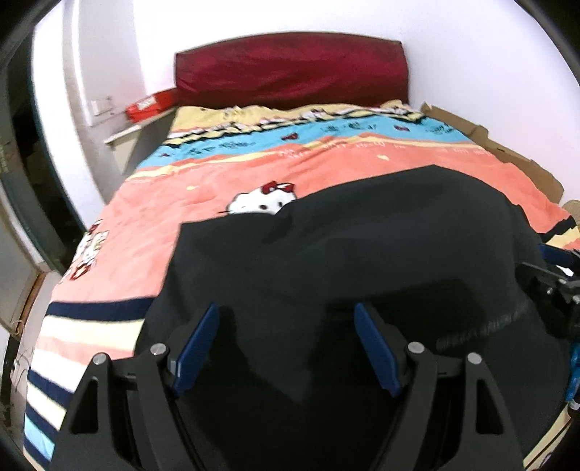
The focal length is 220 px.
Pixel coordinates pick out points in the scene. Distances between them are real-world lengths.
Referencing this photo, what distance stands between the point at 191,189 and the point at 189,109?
88.4 cm

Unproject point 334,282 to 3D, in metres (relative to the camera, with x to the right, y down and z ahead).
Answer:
(0.027, 0.022, 0.125)

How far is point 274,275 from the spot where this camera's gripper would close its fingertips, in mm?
19

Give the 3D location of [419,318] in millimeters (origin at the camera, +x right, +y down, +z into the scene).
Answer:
(73, 41, 102)

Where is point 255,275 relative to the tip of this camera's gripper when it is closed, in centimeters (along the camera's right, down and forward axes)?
(-1.9, -1.5, 0.9)

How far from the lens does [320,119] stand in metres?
0.89

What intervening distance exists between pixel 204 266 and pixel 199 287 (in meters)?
0.02

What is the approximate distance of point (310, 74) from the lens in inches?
38.95

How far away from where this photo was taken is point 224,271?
14.3 centimetres

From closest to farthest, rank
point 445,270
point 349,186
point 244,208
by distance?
point 445,270, point 349,186, point 244,208

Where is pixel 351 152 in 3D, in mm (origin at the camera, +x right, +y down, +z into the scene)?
(193, -270, 600)

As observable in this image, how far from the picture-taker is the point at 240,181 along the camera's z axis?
1.683 ft

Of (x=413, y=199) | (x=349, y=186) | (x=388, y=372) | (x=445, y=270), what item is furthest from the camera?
(x=349, y=186)

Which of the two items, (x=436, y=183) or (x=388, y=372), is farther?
(x=436, y=183)

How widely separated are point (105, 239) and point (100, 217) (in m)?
0.16

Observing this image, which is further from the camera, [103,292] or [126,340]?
[103,292]

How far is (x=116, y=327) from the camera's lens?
223 millimetres

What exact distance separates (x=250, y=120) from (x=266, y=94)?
259 mm

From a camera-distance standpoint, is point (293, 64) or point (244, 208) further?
point (293, 64)

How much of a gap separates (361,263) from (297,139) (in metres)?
0.72

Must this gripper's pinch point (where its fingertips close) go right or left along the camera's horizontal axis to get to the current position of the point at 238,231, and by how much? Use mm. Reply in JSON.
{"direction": "left", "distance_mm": 37}

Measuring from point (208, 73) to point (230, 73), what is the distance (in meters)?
0.13

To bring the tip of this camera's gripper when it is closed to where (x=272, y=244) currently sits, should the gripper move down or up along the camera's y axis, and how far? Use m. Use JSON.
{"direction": "up", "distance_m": 0.035}

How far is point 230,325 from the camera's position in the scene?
0.388 feet

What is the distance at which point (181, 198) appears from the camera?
468 millimetres

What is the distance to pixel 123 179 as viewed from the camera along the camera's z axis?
3.128 ft

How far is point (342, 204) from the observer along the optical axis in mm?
161
